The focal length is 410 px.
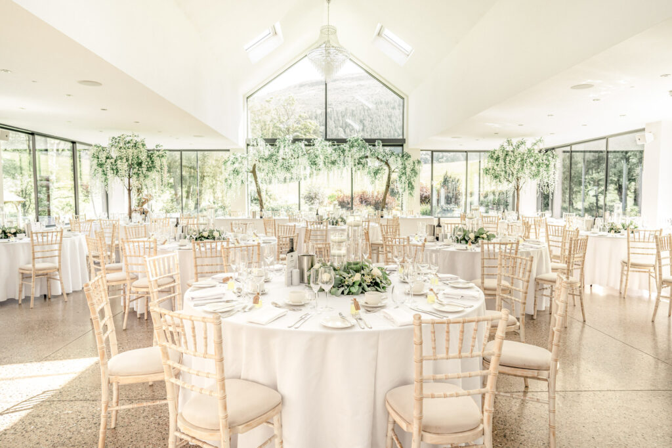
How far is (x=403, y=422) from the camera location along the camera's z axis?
204 centimetres

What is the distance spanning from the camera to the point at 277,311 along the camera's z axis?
2590 mm

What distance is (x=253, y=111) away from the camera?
13.6 meters

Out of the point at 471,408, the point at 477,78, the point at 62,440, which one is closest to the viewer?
the point at 471,408

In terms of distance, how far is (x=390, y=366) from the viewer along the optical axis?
2.29m

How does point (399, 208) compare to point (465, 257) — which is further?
point (399, 208)

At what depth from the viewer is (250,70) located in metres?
11.9

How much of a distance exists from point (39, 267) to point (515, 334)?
672 cm

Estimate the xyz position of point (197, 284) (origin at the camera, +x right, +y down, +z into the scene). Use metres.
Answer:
(-1.16, 0.51, 3.46)

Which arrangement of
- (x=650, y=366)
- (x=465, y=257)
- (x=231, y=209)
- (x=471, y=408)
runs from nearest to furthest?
(x=471, y=408), (x=650, y=366), (x=465, y=257), (x=231, y=209)

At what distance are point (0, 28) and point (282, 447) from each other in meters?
4.40

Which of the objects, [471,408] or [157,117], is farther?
[157,117]

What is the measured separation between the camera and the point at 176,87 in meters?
7.15

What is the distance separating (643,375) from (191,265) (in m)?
5.00

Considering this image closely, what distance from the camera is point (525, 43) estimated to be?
615cm

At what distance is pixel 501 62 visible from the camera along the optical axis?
6887mm

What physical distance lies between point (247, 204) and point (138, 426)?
10.8 m

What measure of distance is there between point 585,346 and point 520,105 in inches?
170

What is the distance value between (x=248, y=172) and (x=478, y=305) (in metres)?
10.5

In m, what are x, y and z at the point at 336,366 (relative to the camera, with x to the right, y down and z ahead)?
(0.01, 0.78, 2.26)

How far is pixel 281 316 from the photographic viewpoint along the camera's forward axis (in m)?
2.52

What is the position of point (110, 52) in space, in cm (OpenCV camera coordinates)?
(-265, -202, 489)

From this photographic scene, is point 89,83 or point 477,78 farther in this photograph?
point 477,78
